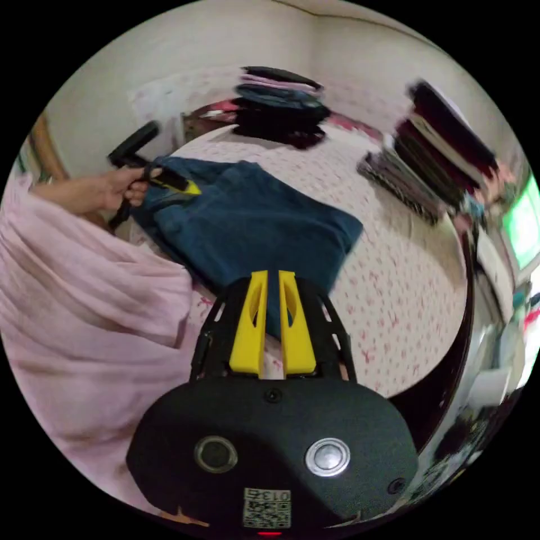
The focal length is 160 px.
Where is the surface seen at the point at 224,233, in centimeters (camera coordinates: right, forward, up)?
(-8.7, 29.5, 8.0)

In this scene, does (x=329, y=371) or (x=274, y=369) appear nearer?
(x=329, y=371)

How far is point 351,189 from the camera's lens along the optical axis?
1.332 ft

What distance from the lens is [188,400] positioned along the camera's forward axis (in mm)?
41

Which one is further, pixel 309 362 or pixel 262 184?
pixel 262 184

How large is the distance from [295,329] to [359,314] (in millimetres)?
243

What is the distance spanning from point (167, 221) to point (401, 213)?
67.2 cm

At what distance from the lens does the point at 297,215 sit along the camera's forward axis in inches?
12.41

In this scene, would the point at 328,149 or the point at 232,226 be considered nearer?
the point at 232,226

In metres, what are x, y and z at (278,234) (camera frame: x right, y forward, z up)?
(0.019, 0.294, 0.077)

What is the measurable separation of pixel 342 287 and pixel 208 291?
0.247m

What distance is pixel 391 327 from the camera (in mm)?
245

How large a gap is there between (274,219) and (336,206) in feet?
0.617

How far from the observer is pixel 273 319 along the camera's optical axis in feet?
0.749

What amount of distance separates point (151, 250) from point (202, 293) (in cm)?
17.6

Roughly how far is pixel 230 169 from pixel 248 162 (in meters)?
0.057

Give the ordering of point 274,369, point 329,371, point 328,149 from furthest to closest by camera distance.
point 328,149, point 274,369, point 329,371

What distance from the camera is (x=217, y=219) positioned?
0.309 meters

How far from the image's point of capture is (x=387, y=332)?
24.1 cm

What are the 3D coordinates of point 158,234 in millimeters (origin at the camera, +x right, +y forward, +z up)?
(-251, 298, 91)

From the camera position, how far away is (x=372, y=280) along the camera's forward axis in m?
0.284

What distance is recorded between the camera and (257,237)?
0.956 feet

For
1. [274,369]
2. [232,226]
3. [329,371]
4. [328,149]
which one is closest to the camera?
[329,371]
